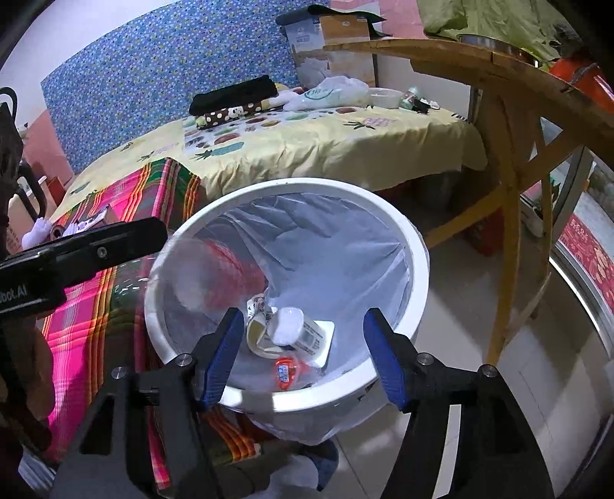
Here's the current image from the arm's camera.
Operator: Locate a small red packet and estimate the distance from the camera (mm).
Robot: column 286, row 372, 227 mm
Operator: How far off is the white yoghurt cup from whoever took this picture (mm)? Digits only.
Robot: 231
Operator: Depth estimate for the surface at column 418, row 218, please. Answer in mm. Digits only.
Robot: 889
